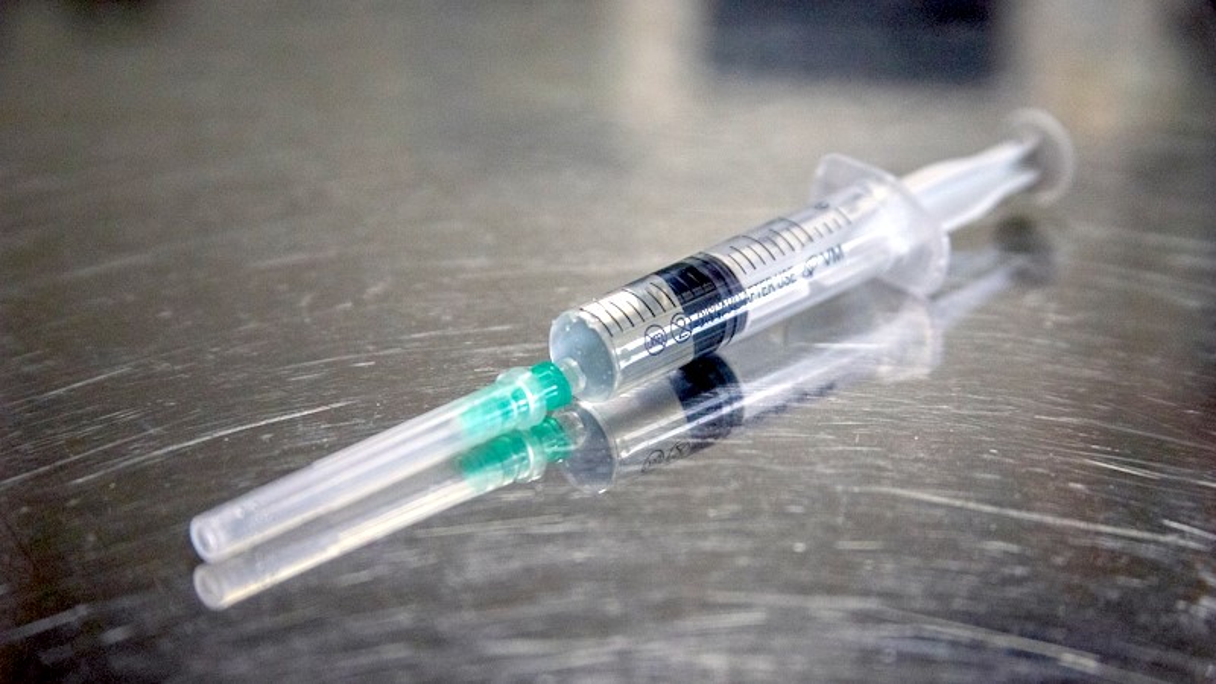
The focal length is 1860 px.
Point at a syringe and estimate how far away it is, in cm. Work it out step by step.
Pixel: (683, 318)
Edges: (196, 543), (1066, 136)
Size in the image = √((1066 − 196)² + (543 − 136)²) = 960 px
True size ≈ 11.5 cm
Distance = focal length × true size ÷ size in the image = 1860 × 11.5 ÷ 960 = 22.3 cm
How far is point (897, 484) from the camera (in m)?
0.205
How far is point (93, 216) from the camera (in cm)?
26.6
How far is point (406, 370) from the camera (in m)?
0.225
